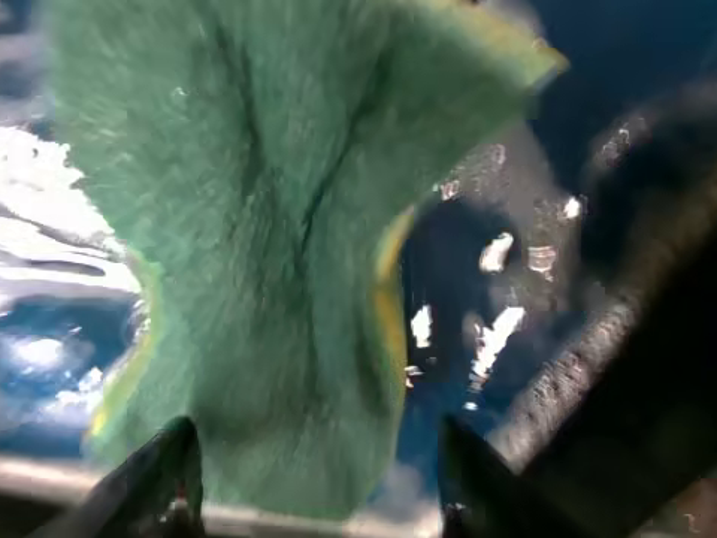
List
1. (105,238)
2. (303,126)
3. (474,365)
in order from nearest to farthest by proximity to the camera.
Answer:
(303,126) < (105,238) < (474,365)

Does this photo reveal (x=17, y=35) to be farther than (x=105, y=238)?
No

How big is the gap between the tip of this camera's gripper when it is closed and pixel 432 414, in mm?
48

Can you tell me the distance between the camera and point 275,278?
0.084m

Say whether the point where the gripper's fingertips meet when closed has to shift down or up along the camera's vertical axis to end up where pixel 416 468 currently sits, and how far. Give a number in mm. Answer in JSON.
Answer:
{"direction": "down", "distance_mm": 25}

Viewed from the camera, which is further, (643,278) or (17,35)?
(643,278)

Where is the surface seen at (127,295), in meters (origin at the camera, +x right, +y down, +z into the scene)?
(-0.053, 0.006, 0.107)

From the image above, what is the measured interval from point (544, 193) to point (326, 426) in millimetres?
64

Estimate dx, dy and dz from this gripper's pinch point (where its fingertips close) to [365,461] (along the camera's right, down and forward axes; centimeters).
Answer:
(1.0, 0.5, 0.4)

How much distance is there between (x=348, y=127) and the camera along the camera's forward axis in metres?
0.077

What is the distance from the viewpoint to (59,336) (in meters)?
0.113

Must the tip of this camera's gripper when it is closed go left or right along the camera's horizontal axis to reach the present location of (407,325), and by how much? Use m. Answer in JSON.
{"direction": "right", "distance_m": 0.020}

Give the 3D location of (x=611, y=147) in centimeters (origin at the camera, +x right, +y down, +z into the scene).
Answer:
(4.8, -2.3, 9.7)

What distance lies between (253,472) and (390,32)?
85mm

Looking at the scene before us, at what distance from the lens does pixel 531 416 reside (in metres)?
0.135

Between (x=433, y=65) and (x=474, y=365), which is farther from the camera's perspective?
(x=474, y=365)

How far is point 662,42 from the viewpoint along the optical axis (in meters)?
0.087

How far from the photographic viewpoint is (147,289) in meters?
0.090

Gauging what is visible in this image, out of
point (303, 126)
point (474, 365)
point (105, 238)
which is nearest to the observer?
point (303, 126)

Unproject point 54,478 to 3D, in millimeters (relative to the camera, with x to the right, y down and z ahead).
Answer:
(-95, 66, 143)

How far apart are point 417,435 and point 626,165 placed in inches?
3.33

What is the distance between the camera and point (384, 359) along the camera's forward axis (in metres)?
0.095

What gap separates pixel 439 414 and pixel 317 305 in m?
0.063

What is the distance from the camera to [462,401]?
13.1 cm

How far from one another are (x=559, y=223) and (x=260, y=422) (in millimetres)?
73

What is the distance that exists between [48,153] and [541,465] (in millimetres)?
150

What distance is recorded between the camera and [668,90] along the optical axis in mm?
92
